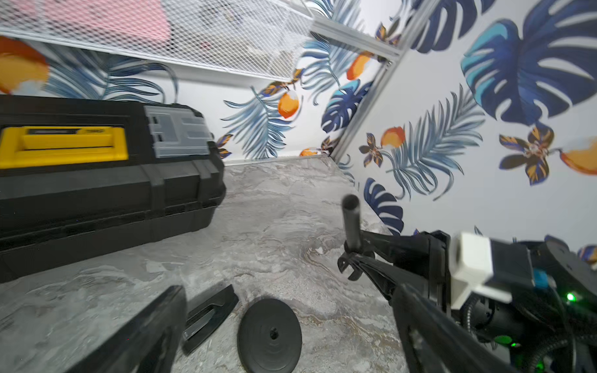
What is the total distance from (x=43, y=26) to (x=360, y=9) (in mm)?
582

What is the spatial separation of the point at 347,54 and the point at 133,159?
572 millimetres

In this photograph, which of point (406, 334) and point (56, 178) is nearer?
point (406, 334)

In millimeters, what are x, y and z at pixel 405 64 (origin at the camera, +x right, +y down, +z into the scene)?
(336, -360, 681)

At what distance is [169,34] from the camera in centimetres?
24.8

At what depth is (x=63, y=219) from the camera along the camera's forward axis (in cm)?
26.4

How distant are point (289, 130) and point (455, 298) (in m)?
0.58

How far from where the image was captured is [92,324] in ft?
1.03

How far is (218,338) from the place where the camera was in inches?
14.56

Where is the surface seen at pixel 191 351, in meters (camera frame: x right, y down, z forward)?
(-0.157, 0.225, 0.327)

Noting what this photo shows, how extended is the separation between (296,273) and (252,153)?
0.35m

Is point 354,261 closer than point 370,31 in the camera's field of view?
Yes

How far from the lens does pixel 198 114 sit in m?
0.41

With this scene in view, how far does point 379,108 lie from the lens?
30.12 inches

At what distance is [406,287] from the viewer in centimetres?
9.4

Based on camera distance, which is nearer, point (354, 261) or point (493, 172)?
point (354, 261)

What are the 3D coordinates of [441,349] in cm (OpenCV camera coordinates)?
(4.5, 4.8, 7.3)

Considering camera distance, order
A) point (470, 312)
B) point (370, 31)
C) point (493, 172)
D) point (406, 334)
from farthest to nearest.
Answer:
point (370, 31), point (493, 172), point (470, 312), point (406, 334)

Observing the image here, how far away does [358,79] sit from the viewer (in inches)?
27.52

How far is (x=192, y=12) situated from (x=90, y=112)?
0.22 m

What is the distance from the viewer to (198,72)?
0.42m

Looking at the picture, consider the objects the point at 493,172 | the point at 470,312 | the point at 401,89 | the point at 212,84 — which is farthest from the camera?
the point at 401,89

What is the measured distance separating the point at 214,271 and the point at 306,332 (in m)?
0.21
